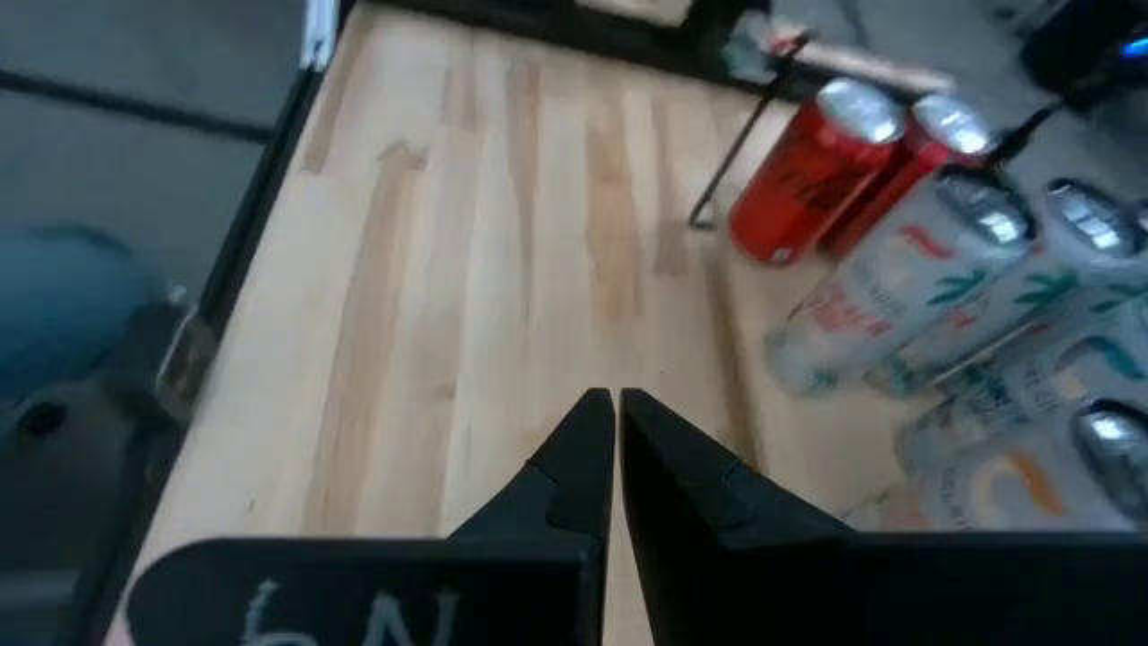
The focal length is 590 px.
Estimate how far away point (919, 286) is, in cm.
28.9
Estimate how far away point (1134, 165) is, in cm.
265.4
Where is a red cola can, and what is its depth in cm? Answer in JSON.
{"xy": [946, 137], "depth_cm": 36.3}
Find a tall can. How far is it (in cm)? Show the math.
Pixel: (834, 146)
Opposite edges: (777, 145), (850, 200)
Apparent size = √((850 − 777)² + (200 − 145)²) = 91 px
Physical size ≈ 5.8 cm
Depth = focal length × physical size / apparent size = 590 × 5.8 / 91 = 37.6 cm
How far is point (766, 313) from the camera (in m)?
0.41
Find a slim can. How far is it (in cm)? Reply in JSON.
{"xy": [1053, 478], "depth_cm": 20.4}
